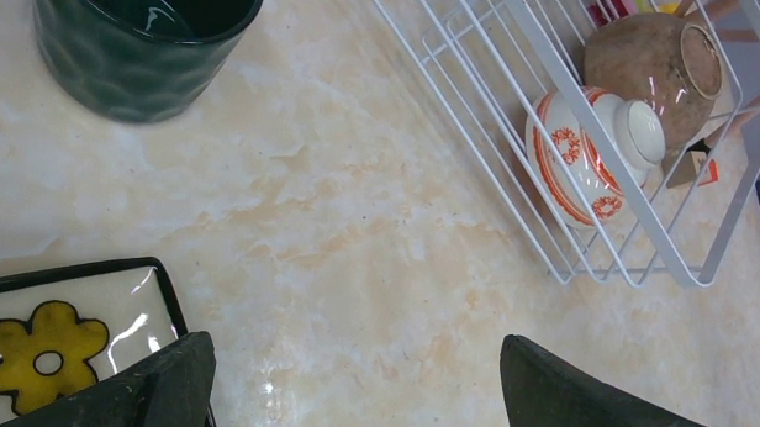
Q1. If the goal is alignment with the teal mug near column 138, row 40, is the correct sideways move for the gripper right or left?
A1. left

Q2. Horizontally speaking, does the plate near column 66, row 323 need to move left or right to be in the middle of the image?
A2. right

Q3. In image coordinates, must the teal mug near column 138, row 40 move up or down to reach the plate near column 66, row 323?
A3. down

